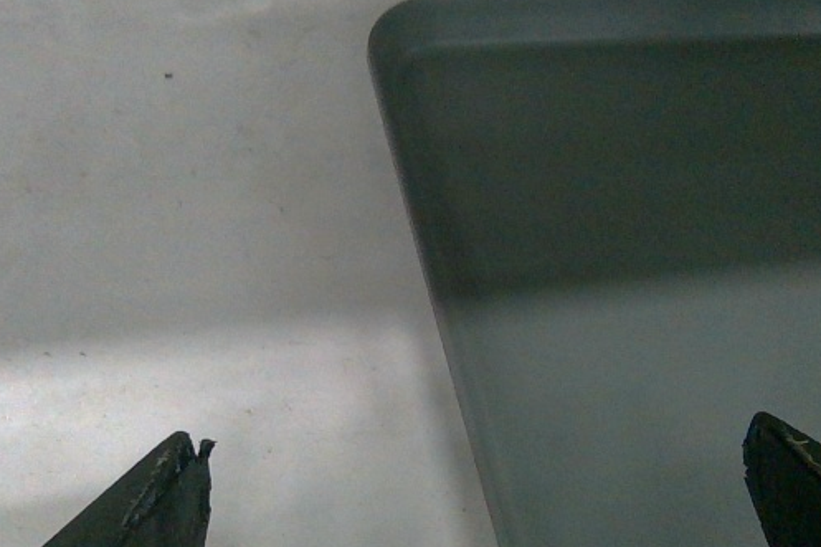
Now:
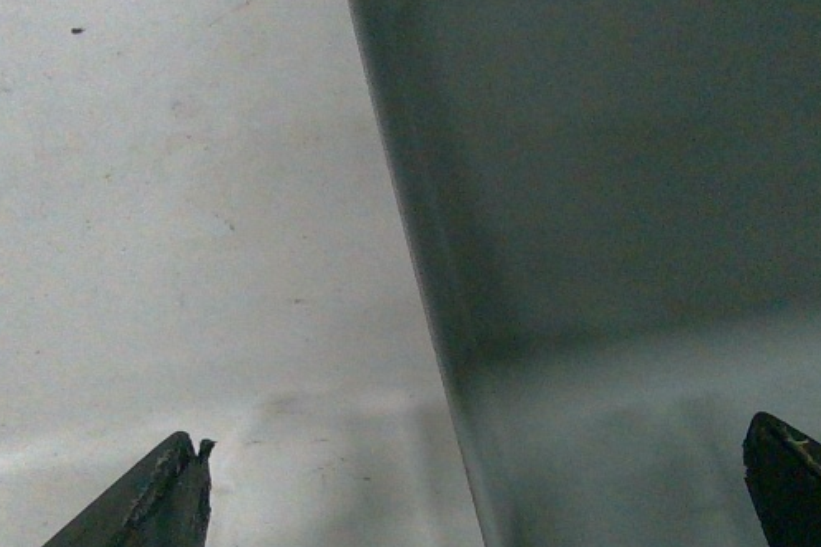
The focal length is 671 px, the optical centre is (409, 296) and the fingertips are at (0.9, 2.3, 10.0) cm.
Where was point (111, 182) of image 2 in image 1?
[194, 177]
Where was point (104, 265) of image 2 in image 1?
[190, 229]
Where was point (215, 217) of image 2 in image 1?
[269, 202]
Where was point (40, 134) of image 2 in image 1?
[142, 142]
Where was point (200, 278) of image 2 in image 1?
[258, 240]
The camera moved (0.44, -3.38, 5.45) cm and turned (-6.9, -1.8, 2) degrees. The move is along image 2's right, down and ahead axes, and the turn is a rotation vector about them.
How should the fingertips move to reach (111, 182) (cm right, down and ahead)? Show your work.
In image 1: (194, 177)
Lens distortion: small
With the camera's turn undone = (194, 177) rotated by (6.9, 1.8, -2) degrees = (206, 100)
Disparity in x = 206 − 111 = 95 px
Pixels from centre = 206 − 409 = -203 px
Depth = (focal length × move right − pixels from centre × move ahead) ÷ disparity = (671 × 0.44 − (-203) × 5.45) ÷ 95 = (295.24 − (-1106.35)) ÷ 95 = 1401.59 ÷ 95 = 14.8 cm
Right of the camera = (x − centre x) × depth ÷ focal length = (111 − 409) × 14.8 ÷ 671 = -6.6 cm
Down from the camera = (y − centre y) × depth ÷ focal length = (182 − 296) × 14.8 ÷ 671 = -2.5 cm
Offset = (right, down, depth) − fingertips = (-6.6, -2.5, 14.8) − (0.9, 2.3, 10.0) = (-7.5, -4.8, 4.8) cm
Between the fingers? no
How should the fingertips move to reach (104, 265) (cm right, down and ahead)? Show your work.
In image 1: (190, 229)
Lens distortion: small
With the camera's turn undone = (190, 229) rotated by (6.9, 1.8, -2) degrees = (206, 155)
Disparity in y = 155 − 265 = -110 px
Pixels from centre = 155 − 296 = -141 px
Depth = (focal length × move down − pixels from centre × move ahead) ÷ disparity = (671 × (-3.38) − (-141) × 5.45) ÷ (-110) = (-2267.98 − (-768.45)) ÷ (-110) = -1499.53 ÷ (-110) = 13.6 cm
Right of the camera = (x − centre x) × depth ÷ focal length = (104 − 409) × 13.6 ÷ 671 = -6.2 cm
Down from the camera = (y − centre y) × depth ÷ focal length = (265 − 296) × 13.6 ÷ 671 = -0.6 cm
Offset = (right, down, depth) − fingertips = (-6.2, -0.6, 13.6) − (0.9, 2.3, 10.0) = (-7.1, -2.9, 3.6) cm
Between the fingers? no
